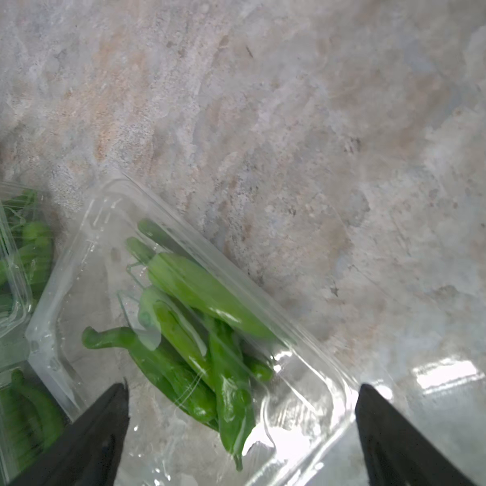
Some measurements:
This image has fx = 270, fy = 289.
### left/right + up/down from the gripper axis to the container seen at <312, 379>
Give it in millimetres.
right by 43 millimetres; down by 68 millimetres

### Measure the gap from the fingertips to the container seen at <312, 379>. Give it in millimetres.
102 millimetres

